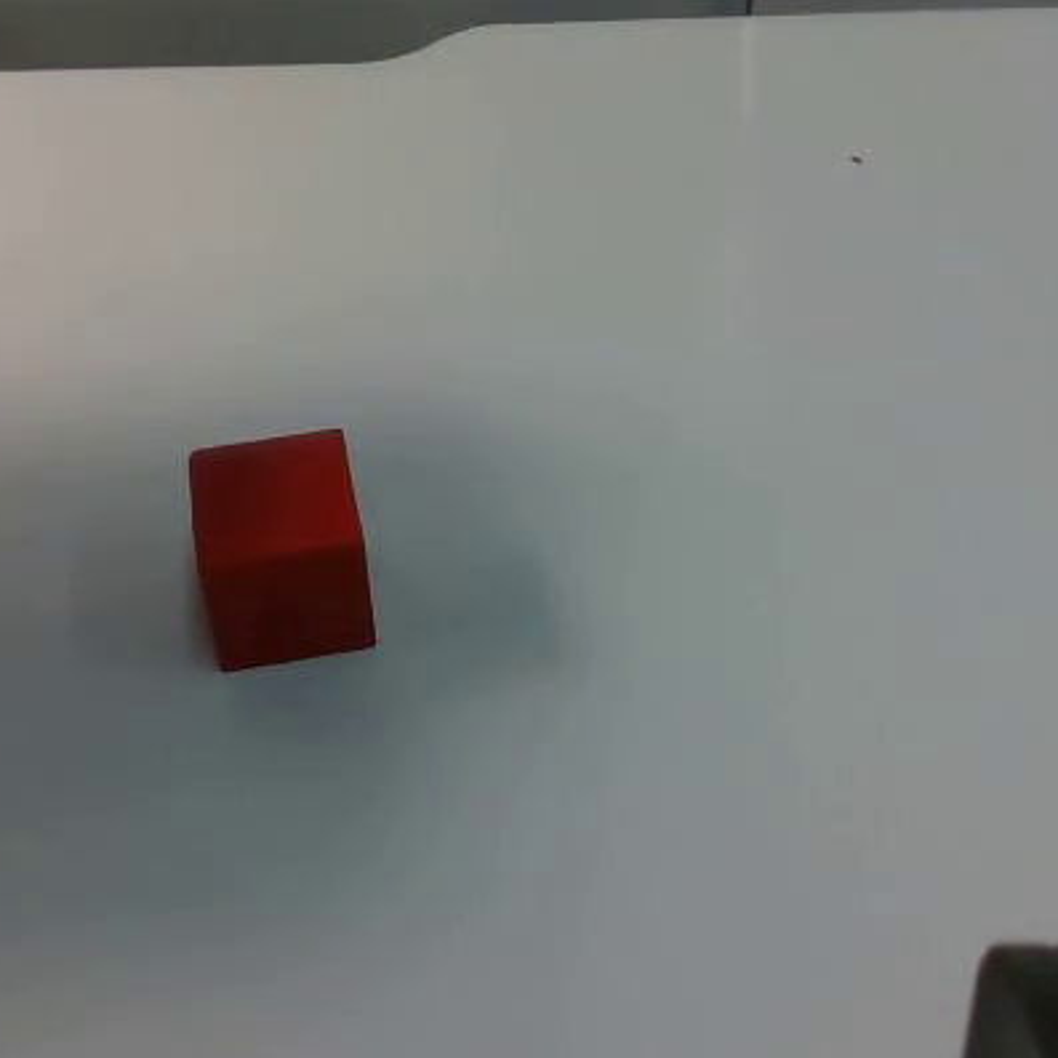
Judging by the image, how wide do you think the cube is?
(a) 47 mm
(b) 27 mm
(a) 47 mm

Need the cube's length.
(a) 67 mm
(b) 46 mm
(a) 67 mm

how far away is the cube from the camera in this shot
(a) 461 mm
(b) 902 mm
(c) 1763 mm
(a) 461 mm

